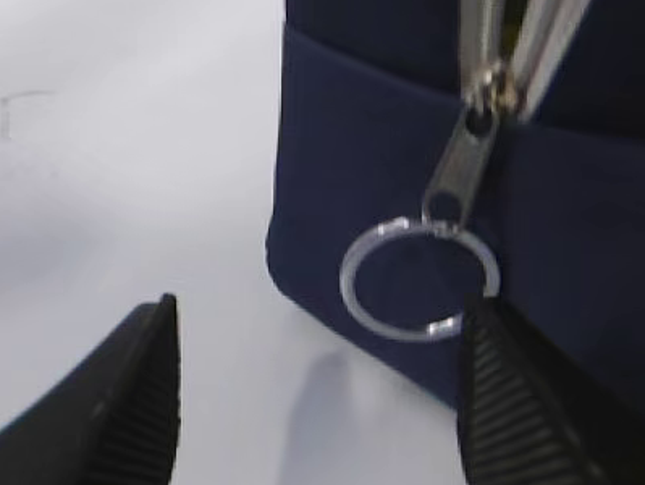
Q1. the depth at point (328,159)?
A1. 165 mm

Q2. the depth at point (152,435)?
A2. 105 mm

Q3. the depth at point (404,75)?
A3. 141 mm

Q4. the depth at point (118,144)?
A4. 294 mm

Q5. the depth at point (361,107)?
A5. 151 mm

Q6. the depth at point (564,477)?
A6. 80 mm

